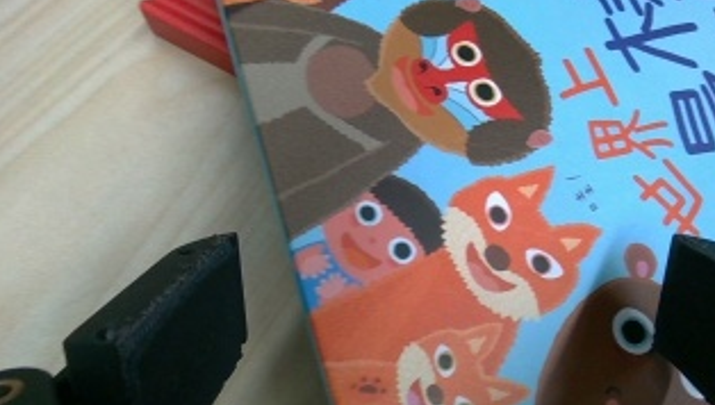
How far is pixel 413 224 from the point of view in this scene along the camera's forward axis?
88 mm

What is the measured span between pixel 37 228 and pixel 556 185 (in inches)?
4.79

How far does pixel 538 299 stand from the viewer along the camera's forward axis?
0.275ft

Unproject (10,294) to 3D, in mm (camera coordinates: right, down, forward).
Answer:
(-79, 21, 119)

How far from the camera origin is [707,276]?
0.07 m

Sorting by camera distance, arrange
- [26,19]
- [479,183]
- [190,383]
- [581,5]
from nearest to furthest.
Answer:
[190,383] → [479,183] → [581,5] → [26,19]

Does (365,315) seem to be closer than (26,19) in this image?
Yes

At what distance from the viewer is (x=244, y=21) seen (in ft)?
0.37

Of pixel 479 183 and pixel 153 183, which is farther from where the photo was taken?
pixel 153 183

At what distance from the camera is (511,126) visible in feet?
0.36

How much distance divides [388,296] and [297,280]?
1.5cm

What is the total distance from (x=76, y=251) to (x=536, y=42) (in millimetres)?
122

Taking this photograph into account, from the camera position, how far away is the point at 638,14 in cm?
12.6

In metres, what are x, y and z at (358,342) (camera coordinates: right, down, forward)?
(0.000, 0.022, 0.078)

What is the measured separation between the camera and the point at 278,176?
0.288ft

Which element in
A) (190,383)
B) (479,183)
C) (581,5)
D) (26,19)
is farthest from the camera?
(26,19)

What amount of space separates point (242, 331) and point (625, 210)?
82mm

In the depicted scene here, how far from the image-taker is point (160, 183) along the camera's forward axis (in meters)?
0.13

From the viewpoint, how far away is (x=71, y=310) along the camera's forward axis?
4.70 inches

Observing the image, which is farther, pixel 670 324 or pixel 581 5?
pixel 581 5

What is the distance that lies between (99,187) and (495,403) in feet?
0.35

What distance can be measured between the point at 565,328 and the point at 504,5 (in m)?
0.08

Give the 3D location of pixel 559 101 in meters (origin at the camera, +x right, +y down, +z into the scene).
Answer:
(0.047, -0.024, 0.113)
